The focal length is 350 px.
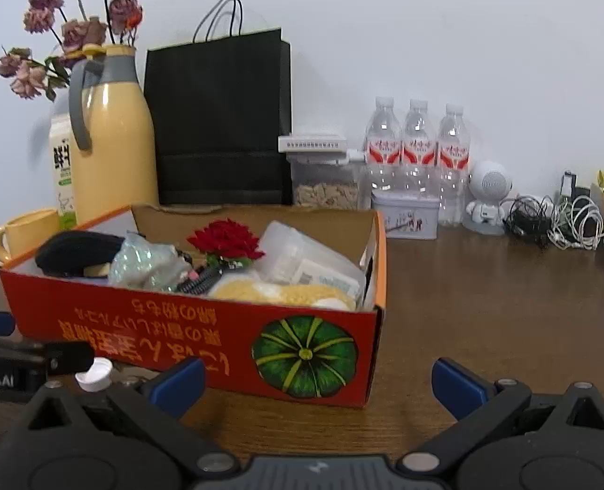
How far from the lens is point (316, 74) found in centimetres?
59.3

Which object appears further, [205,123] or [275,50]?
[205,123]

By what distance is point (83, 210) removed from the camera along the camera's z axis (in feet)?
1.435

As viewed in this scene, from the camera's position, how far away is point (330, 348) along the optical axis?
0.585 feet

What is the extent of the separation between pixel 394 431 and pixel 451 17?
2.252ft

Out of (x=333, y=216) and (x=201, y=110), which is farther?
(x=201, y=110)

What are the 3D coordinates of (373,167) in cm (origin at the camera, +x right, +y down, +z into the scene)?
(12.1, -13.3, 57.7)

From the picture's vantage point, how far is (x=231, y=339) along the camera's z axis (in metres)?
0.189

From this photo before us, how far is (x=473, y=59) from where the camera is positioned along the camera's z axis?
0.541 m

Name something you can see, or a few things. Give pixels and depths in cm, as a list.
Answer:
- brown wooden desk (507, 314): 29.7 cm

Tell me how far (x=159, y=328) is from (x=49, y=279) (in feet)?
0.338

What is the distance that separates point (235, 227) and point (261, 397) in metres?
0.128

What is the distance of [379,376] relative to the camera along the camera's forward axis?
0.730 feet

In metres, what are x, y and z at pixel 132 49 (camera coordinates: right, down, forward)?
(-0.256, -0.300, 0.422)

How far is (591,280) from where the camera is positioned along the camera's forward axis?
0.371 m

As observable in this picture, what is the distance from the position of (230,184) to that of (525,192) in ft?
1.870

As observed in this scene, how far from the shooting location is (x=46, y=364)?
13.1cm

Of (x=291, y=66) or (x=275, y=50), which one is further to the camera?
(x=291, y=66)
